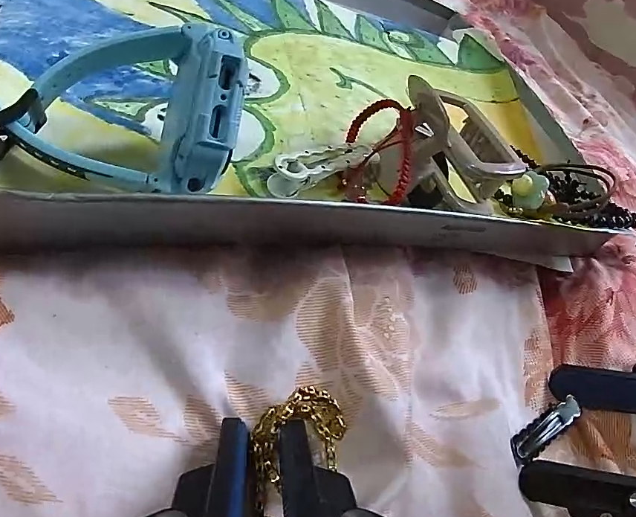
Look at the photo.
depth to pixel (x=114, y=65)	12.2 centimeters
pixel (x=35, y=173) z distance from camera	11.9 centimeters
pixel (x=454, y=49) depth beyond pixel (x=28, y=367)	24.1 centimeters
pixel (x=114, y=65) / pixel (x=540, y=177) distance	20.6 centimeters
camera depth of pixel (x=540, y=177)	22.2 centimeters
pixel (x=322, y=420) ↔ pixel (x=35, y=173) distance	11.2 centimeters
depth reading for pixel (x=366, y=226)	15.0 centimeters
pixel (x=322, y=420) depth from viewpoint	11.9 centimeters
